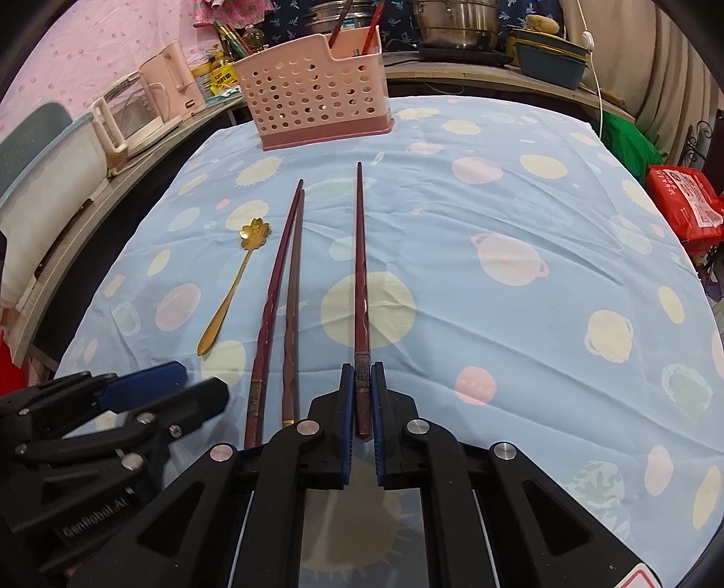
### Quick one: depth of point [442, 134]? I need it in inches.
10.8 inches or so.

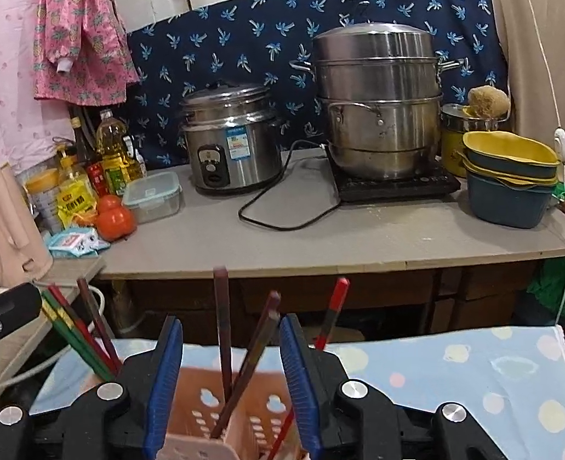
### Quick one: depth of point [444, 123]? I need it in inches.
31.0 inches or so.

